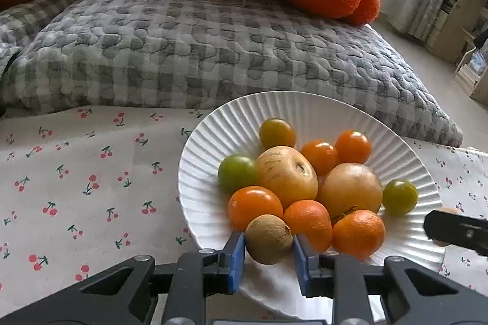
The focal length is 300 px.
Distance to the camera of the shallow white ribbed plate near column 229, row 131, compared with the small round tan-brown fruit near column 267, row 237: farther.
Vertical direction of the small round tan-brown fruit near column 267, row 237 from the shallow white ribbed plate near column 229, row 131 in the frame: down
